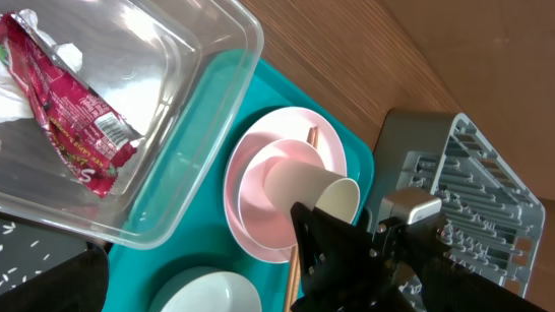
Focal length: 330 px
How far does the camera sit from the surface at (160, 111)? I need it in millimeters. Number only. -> 308
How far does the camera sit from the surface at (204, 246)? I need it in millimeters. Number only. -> 356
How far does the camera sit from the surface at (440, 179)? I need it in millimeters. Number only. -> 634
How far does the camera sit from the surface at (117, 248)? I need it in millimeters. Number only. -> 293
